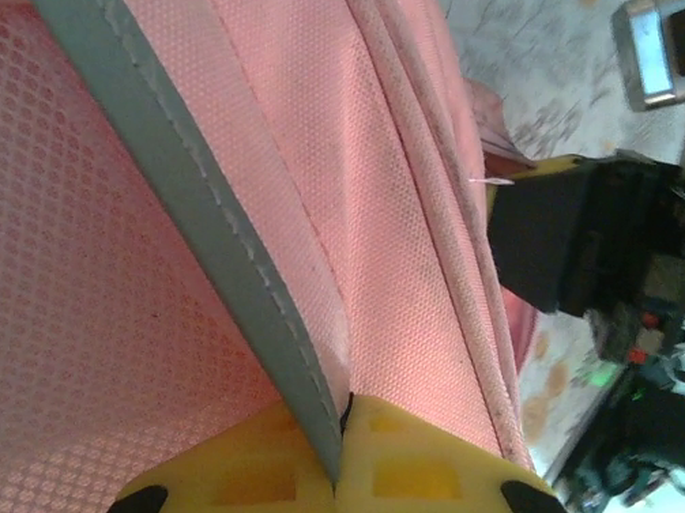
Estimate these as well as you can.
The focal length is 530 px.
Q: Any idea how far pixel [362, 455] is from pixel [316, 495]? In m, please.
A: Just about 0.011 m.
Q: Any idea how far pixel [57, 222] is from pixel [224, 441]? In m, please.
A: Just about 0.047 m.
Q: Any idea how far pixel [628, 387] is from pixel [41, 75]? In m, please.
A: Just about 0.509 m.
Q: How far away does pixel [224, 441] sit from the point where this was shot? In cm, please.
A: Approximately 7.5 cm.
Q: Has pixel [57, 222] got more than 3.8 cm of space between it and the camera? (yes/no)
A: Yes.
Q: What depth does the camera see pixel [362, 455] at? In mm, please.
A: Close to 72 mm.
